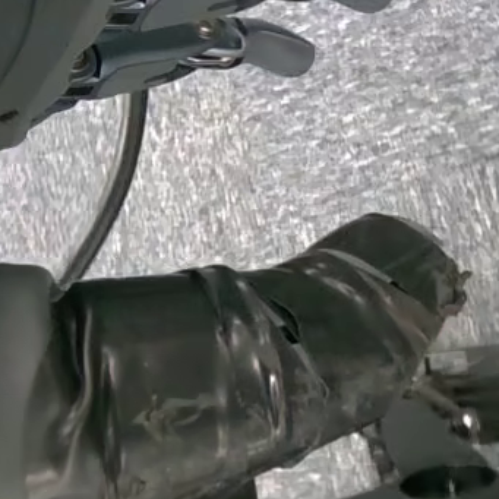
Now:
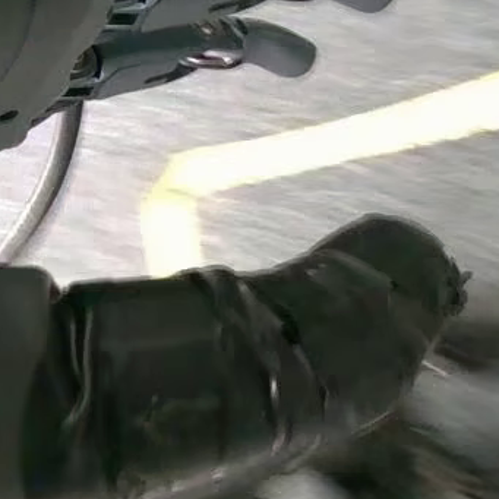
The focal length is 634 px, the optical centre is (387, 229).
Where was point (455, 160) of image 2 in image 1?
out of view
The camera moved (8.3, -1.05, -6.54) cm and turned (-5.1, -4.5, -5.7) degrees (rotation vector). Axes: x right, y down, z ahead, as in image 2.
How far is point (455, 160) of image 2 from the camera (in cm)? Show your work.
Same point in image 1: out of view, so can't triangulate
Depth by eye ≈ 43.1 cm
